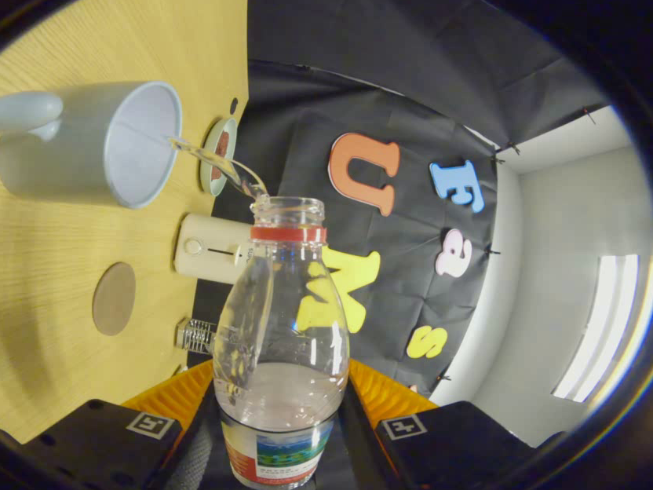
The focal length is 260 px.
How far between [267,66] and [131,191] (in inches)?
39.20

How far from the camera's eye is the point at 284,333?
0.292ft

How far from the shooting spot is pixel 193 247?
14.60 inches

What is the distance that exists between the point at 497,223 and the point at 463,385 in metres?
1.253

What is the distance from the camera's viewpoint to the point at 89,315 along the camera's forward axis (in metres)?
0.146

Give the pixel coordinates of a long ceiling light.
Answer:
[607,323]

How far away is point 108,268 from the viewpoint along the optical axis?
18.0cm

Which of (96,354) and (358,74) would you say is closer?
(96,354)

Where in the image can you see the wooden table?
(6, 280)

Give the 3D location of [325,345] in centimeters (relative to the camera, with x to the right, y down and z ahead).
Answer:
(0.1, 4.5, 9.4)

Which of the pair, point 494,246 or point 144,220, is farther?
point 494,246

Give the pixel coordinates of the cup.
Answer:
(85,143)

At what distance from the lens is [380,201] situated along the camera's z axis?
0.928 meters

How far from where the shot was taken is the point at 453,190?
1.085m

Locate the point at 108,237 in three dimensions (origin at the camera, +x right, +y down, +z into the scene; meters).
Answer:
(-0.196, -0.011, 0.173)

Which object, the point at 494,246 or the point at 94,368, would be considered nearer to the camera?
the point at 94,368

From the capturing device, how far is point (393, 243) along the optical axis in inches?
38.07

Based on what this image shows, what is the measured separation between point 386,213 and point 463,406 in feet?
2.989

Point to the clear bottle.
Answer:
(281, 335)

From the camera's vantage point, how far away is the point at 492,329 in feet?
4.560

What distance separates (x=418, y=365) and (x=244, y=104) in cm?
148.5
